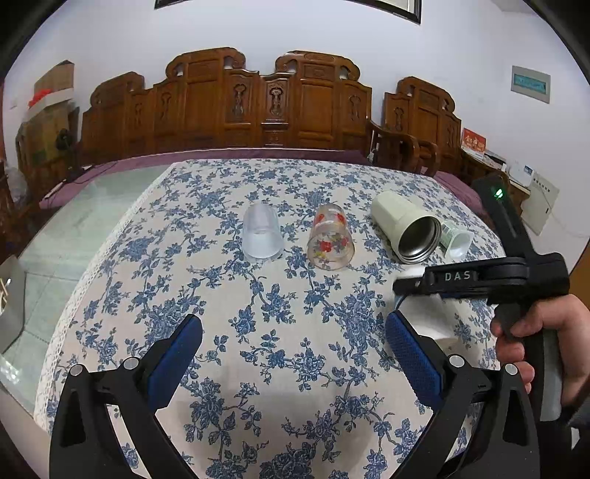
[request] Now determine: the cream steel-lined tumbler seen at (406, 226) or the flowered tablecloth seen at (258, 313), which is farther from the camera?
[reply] The cream steel-lined tumbler, it's more distant.
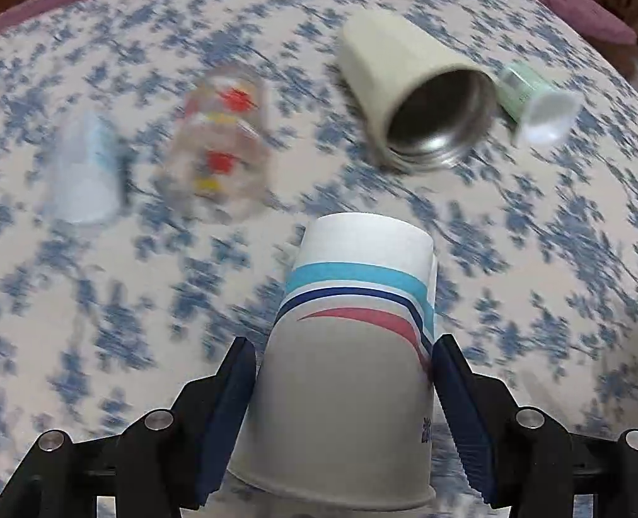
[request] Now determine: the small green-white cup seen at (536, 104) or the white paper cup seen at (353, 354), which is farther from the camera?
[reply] The small green-white cup, it's more distant.
